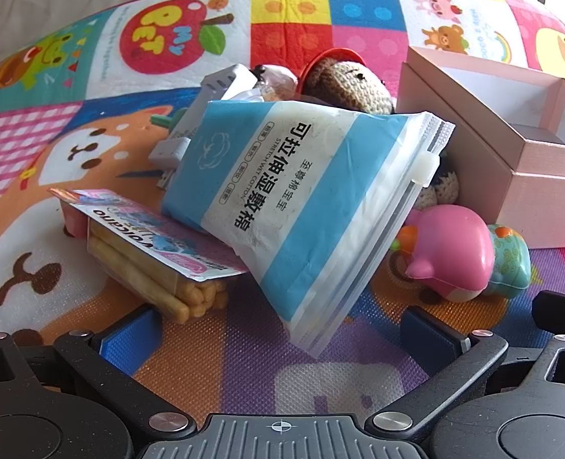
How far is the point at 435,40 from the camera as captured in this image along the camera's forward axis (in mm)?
420

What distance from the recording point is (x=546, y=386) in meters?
0.06

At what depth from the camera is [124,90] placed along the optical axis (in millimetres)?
392

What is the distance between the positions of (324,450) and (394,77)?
1.433ft

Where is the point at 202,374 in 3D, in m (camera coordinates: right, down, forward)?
(-0.030, 0.056, 0.135)

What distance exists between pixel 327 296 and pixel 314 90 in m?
0.14

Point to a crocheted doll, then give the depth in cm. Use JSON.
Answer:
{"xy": [350, 79], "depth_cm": 22.3}

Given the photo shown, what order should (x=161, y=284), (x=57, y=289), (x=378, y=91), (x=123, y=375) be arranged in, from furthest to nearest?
1. (x=378, y=91)
2. (x=57, y=289)
3. (x=161, y=284)
4. (x=123, y=375)

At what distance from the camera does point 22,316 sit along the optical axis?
148 millimetres

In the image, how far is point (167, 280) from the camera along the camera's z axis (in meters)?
0.13

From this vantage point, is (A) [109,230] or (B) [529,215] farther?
(B) [529,215]

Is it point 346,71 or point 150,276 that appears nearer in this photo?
point 150,276

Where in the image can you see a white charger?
(197,116)

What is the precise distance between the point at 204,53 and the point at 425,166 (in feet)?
1.17

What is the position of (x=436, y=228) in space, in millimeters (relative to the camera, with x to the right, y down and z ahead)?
(67, 0, 156)

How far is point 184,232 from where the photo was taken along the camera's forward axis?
0.536 ft

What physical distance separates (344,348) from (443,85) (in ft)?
0.63

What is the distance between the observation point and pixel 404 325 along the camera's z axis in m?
0.13

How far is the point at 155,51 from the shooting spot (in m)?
0.40
